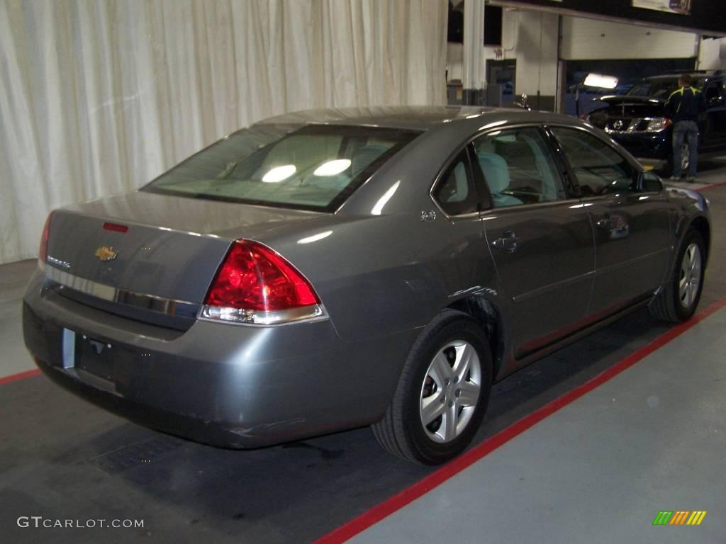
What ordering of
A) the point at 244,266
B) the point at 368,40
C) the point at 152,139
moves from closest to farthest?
the point at 244,266, the point at 152,139, the point at 368,40

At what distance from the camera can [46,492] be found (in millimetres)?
3041

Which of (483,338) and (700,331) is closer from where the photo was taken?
(483,338)

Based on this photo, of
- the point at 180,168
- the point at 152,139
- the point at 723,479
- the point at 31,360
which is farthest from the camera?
the point at 152,139

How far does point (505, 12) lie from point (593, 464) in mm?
20967

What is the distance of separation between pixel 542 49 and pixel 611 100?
9319mm

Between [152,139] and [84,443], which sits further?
[152,139]

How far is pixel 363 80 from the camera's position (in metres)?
9.95

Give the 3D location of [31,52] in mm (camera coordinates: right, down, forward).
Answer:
(-2943, -1948, 6641)

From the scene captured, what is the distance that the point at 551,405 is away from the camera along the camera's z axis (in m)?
3.89

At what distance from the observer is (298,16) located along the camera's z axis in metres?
8.94

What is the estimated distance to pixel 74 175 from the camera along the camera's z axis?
7.09 m

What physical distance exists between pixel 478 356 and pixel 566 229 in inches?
35.4

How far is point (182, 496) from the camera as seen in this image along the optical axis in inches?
119

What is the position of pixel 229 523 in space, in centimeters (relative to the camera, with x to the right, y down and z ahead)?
(-50, 95, 281)

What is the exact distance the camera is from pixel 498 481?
311 cm

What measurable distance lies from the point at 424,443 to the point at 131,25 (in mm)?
5776

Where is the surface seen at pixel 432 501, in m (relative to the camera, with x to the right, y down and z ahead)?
(0.27, 0.91, 2.95)

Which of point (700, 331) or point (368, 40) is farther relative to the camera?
point (368, 40)

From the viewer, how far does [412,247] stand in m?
2.96

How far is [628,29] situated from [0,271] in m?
20.4

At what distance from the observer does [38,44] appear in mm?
6668

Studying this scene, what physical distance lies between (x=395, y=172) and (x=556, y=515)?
58.8 inches
